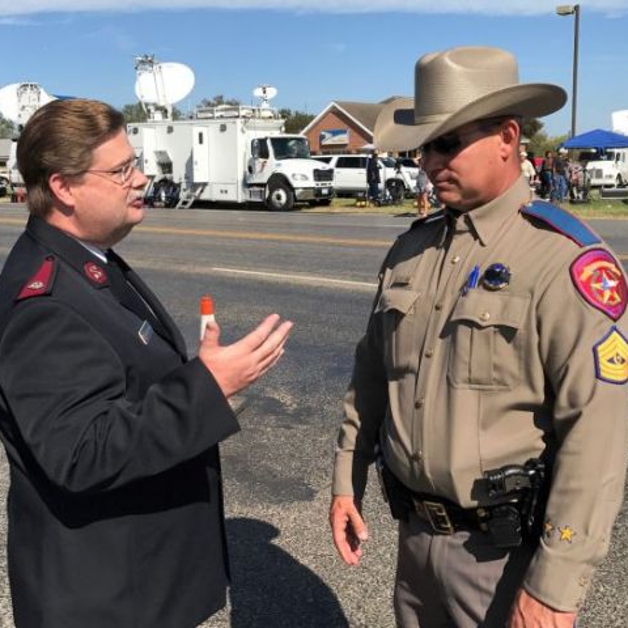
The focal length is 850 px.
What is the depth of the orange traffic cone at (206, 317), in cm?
543.6
